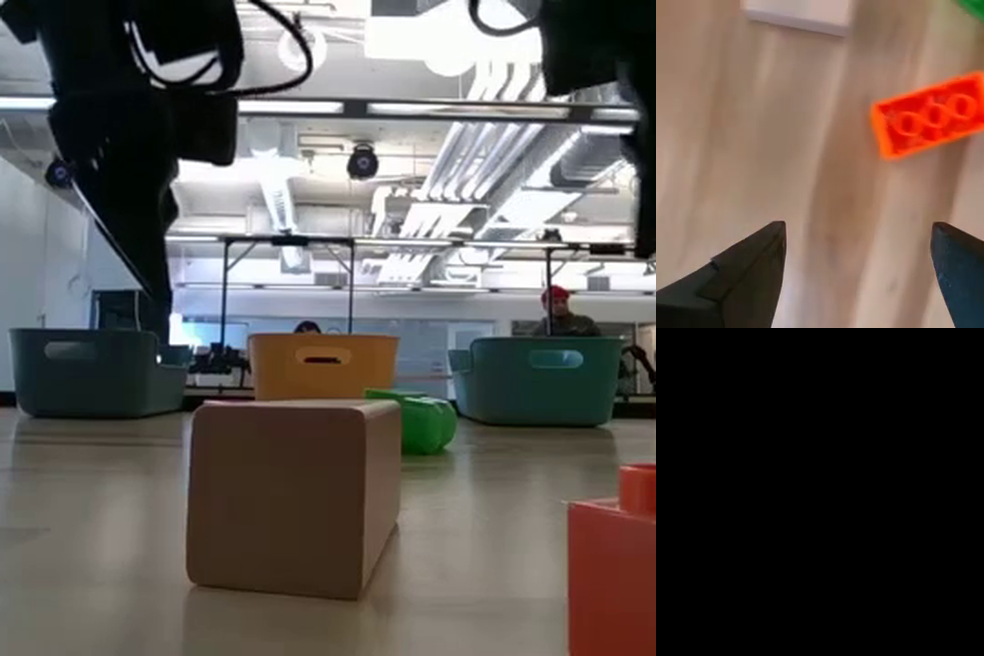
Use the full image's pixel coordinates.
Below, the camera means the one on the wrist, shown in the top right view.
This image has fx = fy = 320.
Please state the horizontal and vertical adjustment that aligns the gripper's axis with the red block at (x=937, y=112).
A: 1.9 in right / 1.2 in up
B: 1.9 in right / 1.2 in down
C: 1.9 in left / 1.2 in down
D: 1.9 in left / 1.2 in up
Answer:
A
how much further does the gripper need to advance to be level with the red block at (x=937, y=112)
A: 3.4 in
B: 16.4 in
C: 9.7 in
D: 5.8 in
Answer:
A
